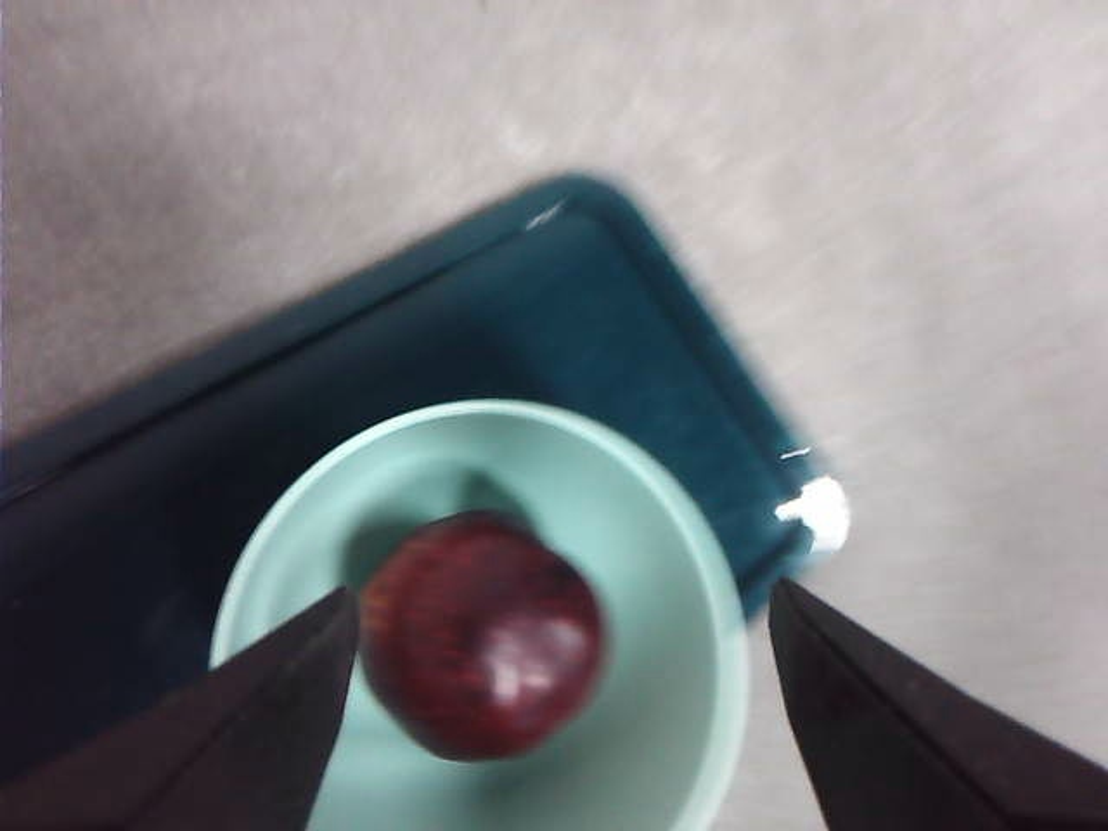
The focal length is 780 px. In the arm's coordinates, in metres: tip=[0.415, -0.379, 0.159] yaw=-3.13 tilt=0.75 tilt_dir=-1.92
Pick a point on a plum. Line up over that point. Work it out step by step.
Plum: pixel (482, 632)
Spot straight below the gripper: (491, 632)
Error right in the image ≈ -0.002 m
Error up in the image ≈ 0.000 m
Image right, in the arm's axes = (cos(yaw), sin(yaw)) = (cos(-3.13), sin(-3.13)) = (-1.000, -0.012)
Image up, in the arm's axes = (-sin(yaw), cos(yaw)) = (0.012, -1.000)
Move = error right × image right + error up × image up = -0.002 × (-1.000, -0.012) + 0.000 × (0.012, -1.000) = (0.002, 0.000) m
Goal = tip + move = (0.415, -0.379) + (0.002, 0.000) = (0.417, -0.379) m
Distance to move = √(0.002² + 0.000²) = 0.002 m
Lined up to begin with (within 0.02 m)? 0.002 < 0.02, so yes
